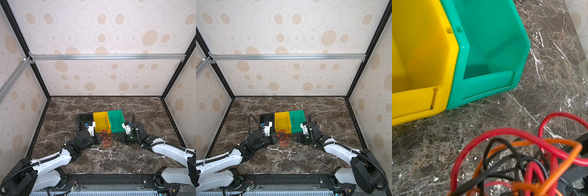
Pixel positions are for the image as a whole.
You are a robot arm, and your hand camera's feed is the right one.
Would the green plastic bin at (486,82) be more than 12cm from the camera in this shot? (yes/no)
yes
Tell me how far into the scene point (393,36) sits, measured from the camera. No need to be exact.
Close to 25cm.
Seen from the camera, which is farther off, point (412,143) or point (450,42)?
Point (412,143) is farther.
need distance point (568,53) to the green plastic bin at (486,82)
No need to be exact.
Looks like 37cm.
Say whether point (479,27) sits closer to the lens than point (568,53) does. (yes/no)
yes
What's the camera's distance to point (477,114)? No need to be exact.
About 30cm.
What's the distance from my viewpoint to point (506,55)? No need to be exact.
It's about 31cm away.
